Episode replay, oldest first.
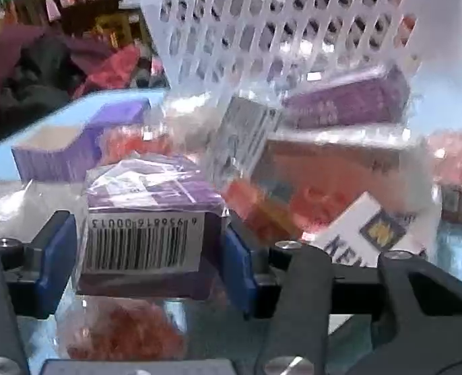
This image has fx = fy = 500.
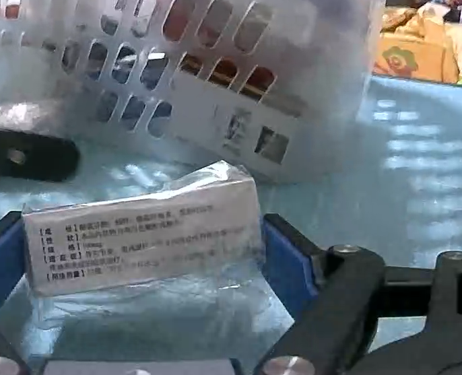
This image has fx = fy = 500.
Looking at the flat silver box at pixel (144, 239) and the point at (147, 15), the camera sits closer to the flat silver box at pixel (144, 239).
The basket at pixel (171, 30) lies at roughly 204 millimetres from the camera.
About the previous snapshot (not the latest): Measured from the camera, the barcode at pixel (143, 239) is 125 millimetres away.
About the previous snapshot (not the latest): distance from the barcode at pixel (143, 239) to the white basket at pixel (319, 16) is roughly 235 millimetres
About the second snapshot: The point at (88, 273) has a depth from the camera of 121 millimetres.
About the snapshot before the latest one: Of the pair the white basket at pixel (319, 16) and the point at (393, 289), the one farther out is the white basket at pixel (319, 16).
